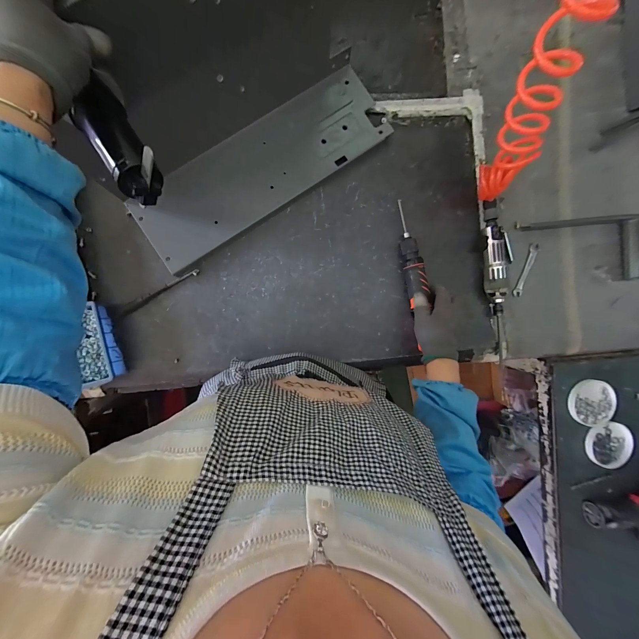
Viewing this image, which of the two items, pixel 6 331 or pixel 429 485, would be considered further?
pixel 429 485

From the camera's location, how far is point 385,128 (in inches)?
21.48

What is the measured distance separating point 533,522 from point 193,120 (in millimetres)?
1381

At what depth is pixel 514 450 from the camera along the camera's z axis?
98.7 centimetres

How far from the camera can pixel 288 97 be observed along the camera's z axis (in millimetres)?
528

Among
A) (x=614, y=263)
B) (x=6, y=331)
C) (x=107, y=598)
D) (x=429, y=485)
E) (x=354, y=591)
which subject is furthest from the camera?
(x=614, y=263)

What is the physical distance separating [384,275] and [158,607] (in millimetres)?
539

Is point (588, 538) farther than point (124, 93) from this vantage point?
Yes

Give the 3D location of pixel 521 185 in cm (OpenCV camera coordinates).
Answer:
(44.2, -29.3, 59.7)

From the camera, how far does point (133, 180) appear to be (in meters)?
0.30

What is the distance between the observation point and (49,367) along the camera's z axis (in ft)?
0.64

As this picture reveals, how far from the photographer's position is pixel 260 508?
17.8 cm

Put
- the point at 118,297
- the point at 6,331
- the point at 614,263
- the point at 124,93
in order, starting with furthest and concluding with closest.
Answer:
the point at 614,263, the point at 118,297, the point at 124,93, the point at 6,331

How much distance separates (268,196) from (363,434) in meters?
0.46

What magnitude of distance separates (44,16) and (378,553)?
515 millimetres

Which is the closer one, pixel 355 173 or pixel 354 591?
pixel 354 591

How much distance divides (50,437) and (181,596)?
12.6cm

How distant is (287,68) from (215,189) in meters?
0.24

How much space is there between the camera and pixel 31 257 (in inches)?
8.71

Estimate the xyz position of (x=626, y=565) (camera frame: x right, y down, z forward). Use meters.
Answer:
(0.808, 0.648, 0.717)

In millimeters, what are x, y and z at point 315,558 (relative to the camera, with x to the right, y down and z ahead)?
(-2, 142, 162)

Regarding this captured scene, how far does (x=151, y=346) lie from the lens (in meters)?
0.52

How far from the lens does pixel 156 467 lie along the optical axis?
186 mm
